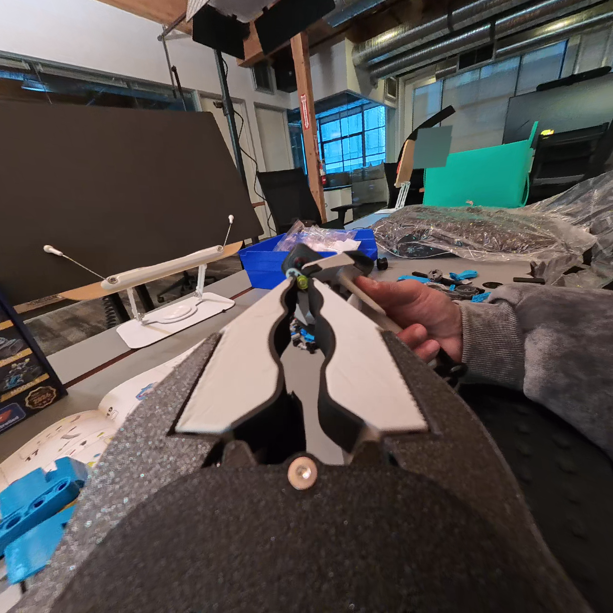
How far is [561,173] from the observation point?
2398 mm

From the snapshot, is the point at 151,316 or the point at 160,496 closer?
the point at 160,496

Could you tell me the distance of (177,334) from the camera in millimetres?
507

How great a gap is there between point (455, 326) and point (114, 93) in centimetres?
485.9

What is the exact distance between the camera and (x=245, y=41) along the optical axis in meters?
4.095

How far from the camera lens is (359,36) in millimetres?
4508

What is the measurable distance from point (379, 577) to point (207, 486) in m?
0.033

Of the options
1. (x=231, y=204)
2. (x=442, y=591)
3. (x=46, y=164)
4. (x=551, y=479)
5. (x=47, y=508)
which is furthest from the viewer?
(x=231, y=204)

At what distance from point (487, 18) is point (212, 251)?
6.282 meters

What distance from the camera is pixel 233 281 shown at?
0.766 meters

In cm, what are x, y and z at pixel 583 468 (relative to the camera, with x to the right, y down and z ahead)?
(19.4, 11.3, 18.0)

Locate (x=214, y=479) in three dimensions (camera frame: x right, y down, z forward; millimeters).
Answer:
(-18, 34, 50)

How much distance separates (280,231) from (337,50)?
198.99 inches

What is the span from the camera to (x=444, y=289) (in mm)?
476

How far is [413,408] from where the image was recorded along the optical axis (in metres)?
0.068

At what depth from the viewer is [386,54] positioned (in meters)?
4.577

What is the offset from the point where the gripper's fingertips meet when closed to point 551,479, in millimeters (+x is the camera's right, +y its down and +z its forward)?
(169, 133, 24)

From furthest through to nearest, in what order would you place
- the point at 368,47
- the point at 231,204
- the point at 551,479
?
the point at 368,47 > the point at 231,204 > the point at 551,479

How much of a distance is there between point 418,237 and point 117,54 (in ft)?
14.710

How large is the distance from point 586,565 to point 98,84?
4915mm

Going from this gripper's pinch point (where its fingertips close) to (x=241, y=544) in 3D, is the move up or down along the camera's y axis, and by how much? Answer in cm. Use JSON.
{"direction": "down", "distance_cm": 5.4}

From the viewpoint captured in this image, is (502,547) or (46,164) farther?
(46,164)

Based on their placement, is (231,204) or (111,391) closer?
(111,391)

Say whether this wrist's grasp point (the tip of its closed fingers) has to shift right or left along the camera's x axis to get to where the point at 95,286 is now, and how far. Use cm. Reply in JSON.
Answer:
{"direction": "left", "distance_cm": 33.4}

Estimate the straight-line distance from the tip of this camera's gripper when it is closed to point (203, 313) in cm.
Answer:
48.1

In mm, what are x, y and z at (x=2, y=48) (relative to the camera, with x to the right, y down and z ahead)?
(-2845, -2413, 2404)

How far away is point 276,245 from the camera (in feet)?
2.239
